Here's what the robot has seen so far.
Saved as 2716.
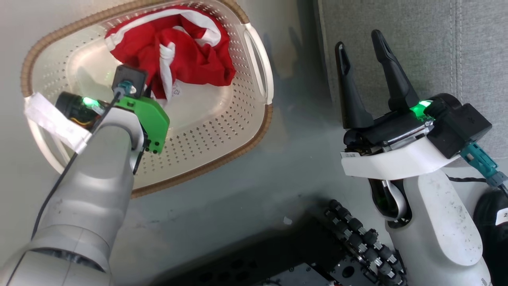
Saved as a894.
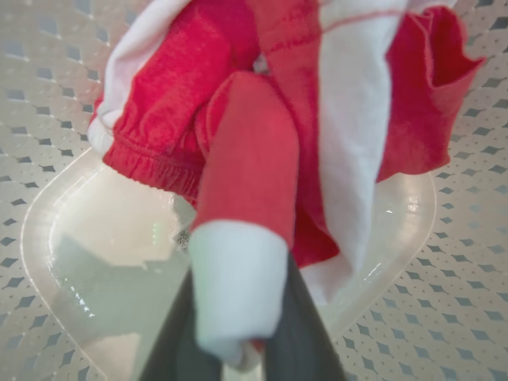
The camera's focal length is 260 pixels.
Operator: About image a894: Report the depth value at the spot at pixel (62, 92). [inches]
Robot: 3.5 in.
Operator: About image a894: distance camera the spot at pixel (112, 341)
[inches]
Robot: 6.1 in.
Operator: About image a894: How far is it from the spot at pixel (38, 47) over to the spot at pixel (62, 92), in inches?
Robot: 0.9 in.
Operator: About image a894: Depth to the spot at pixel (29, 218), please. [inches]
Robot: 4.9 in.
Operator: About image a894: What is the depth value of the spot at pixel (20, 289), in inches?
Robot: 4.8 in.
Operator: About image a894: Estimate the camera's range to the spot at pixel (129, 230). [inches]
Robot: 6.3 in.
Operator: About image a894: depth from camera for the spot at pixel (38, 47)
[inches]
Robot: 2.7 in.
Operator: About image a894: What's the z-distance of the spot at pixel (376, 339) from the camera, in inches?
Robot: 6.7 in.
